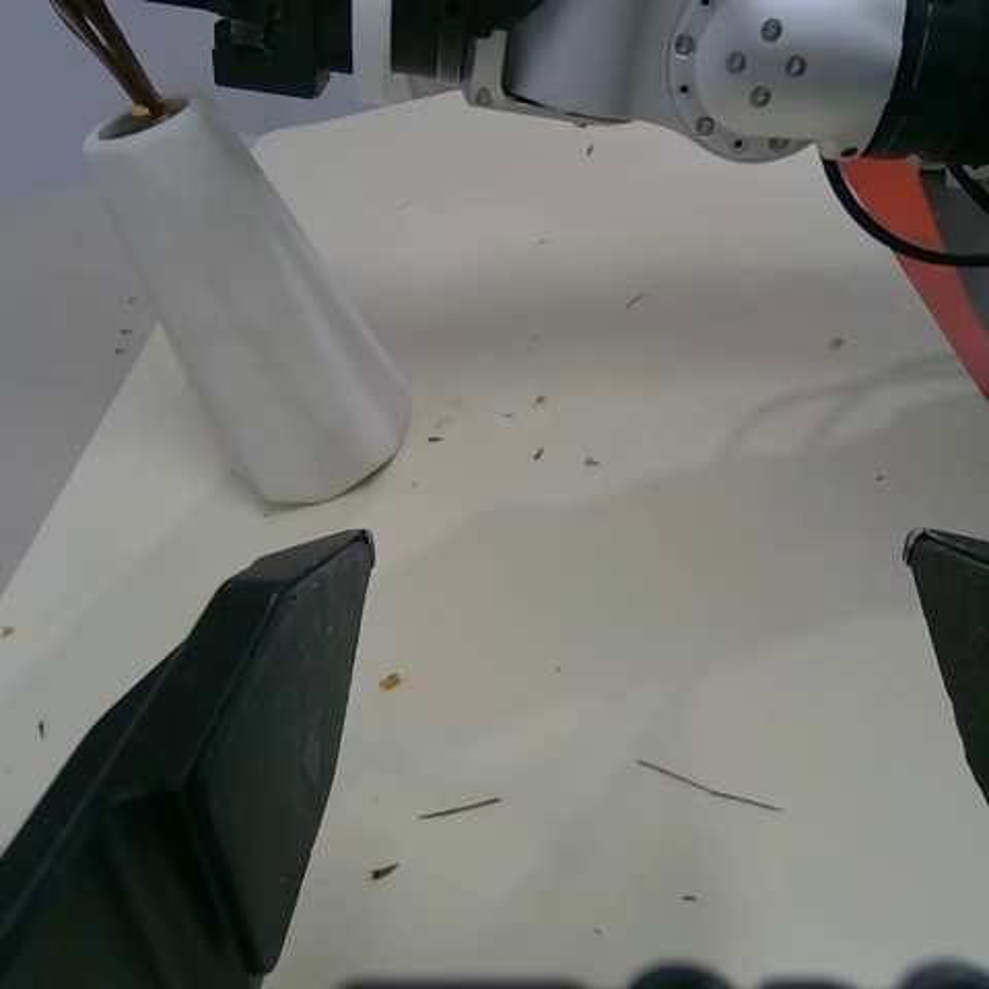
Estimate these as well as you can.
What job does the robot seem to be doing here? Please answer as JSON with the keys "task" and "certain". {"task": "possibly arranging dried stems in a vase or tidying plant debris from the table", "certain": false}
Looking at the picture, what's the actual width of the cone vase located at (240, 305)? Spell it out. Six centimetres.
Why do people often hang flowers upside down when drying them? Hanging them upside down helps the stems stay straight and the blooms keep their shape as they dry.
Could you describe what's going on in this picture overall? A pale tabletop is scattered with small bits of dry plant debris and a couple of thin stems, and a tall tapered vase holding brown stems stands on the left. A silver and black robot arm reaches across the top, while dark gripper fingers frame the view from both sides.
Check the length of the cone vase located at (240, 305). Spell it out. Fourteen centimetres.
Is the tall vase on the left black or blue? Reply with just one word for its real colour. White
